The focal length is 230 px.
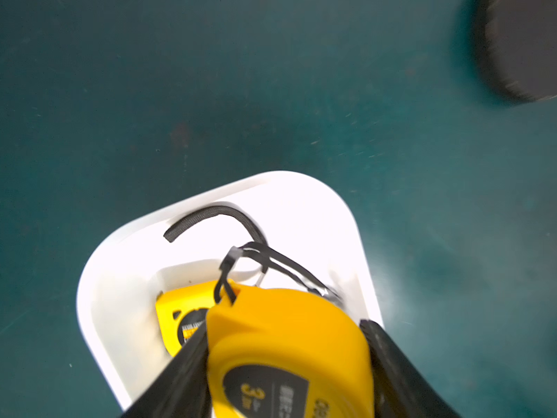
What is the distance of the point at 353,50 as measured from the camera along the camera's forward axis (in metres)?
0.185

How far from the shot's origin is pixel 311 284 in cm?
21.3

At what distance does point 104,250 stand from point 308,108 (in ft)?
0.539

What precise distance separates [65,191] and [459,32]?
1.114 feet

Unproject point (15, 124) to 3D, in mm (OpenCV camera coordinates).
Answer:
(-181, -55, 170)

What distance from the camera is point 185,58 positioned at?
173mm

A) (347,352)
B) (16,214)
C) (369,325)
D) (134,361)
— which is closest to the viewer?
(347,352)

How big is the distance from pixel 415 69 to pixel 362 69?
0.049 m

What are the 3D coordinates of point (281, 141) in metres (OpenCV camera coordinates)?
(0.003, -0.052, 0.191)

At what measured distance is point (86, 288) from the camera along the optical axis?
0.133 metres

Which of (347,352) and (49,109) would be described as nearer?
(347,352)

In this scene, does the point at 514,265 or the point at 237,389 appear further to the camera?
the point at 514,265

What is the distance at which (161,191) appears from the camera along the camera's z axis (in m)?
0.187

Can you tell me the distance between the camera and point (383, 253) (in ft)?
0.719

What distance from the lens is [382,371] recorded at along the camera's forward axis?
7.4cm

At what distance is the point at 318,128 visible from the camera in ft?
0.631

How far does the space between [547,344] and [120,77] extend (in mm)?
504

